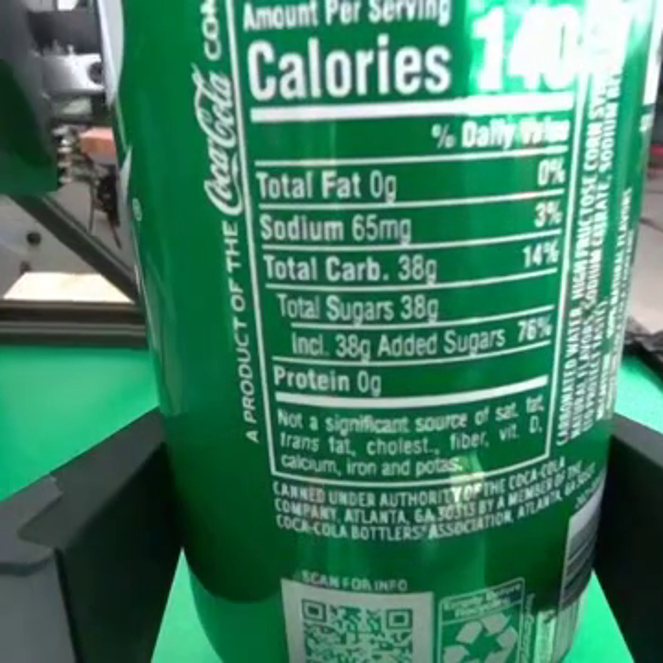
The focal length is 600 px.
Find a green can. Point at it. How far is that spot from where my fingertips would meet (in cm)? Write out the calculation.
Where the fingertips would meet: at (391, 427), depth ≈ 10.9 cm
Green can: at (383, 148), depth ≈ 5.5 cm
Forward = object depth - fingertip depth = 5.5 - 10.9 = -5.4 cm
Right of the fingertips ≈ -0.6 cm
Down from the fingertips ≈ -3.5 cm
Total distance = √(forward² + right² + down²) = √((-5.4)² + (-0.6)² + (-3.5)²) = 6.5 cm
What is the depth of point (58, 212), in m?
0.53
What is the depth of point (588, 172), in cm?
6.1
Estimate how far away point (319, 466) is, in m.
0.07
